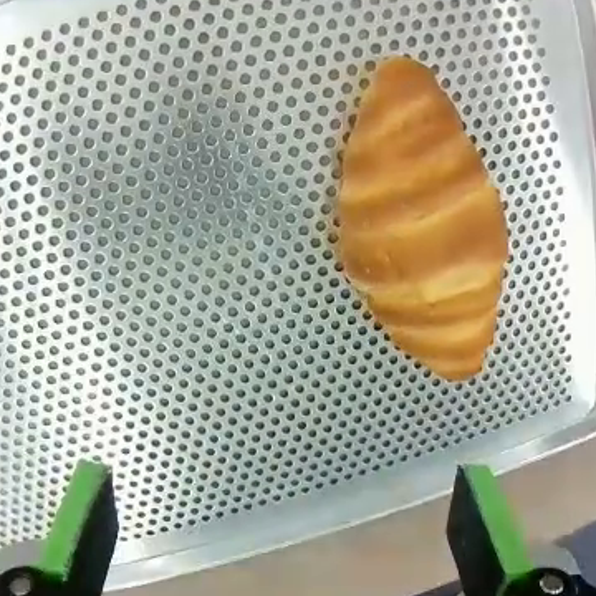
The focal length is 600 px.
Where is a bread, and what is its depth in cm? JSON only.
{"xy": [422, 216], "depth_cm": 22.3}
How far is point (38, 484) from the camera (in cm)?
29.4
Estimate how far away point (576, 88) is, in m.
0.26
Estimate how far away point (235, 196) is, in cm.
25.4
